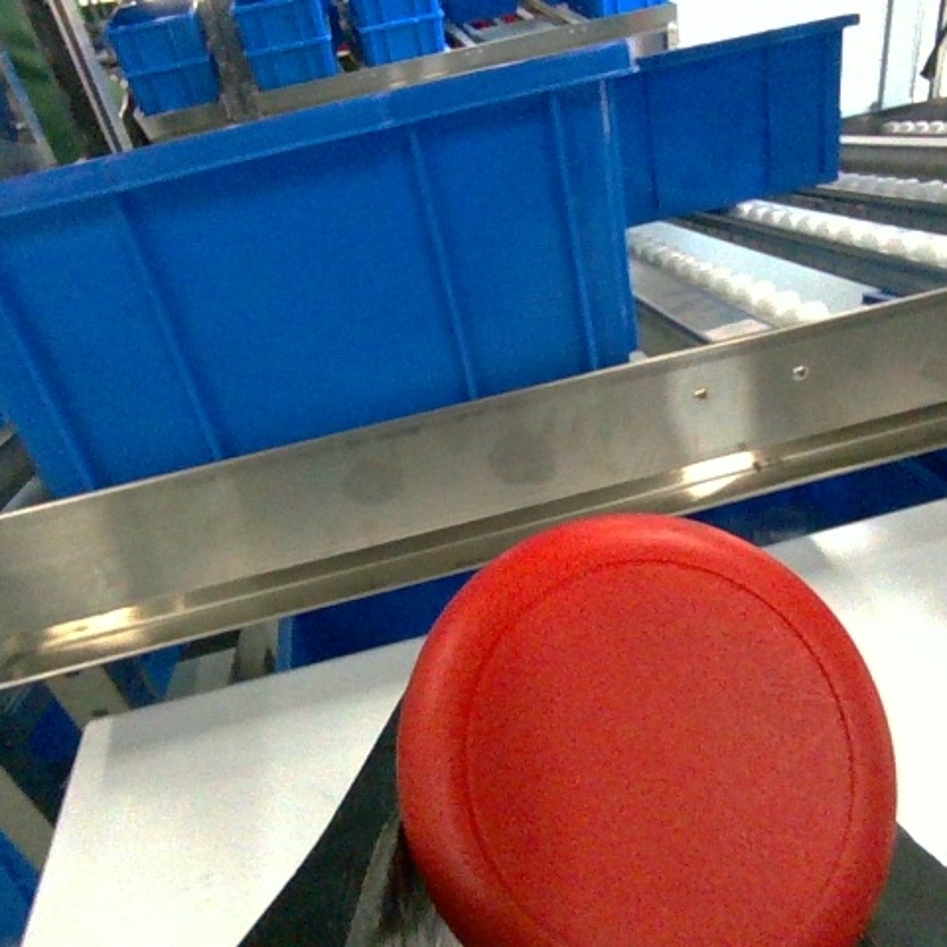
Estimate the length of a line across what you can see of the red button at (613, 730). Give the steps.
Real size ≈ 4.0 cm
Endpoints: (399, 730), (888, 730)
Size in the image = 888 − 399 = 489 px
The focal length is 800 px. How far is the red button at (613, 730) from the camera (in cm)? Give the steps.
Depth = focal length × real size ÷ size in the image = 800 × 4.0 ÷ 489 = 6.5 cm
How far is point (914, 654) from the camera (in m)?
0.467
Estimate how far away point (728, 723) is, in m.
0.063
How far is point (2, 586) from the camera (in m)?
0.411
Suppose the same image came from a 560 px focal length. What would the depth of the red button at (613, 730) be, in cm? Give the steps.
Depth = focal length × real size ÷ size in the image = 560 × 4.0 ÷ 489 = 4.6 cm
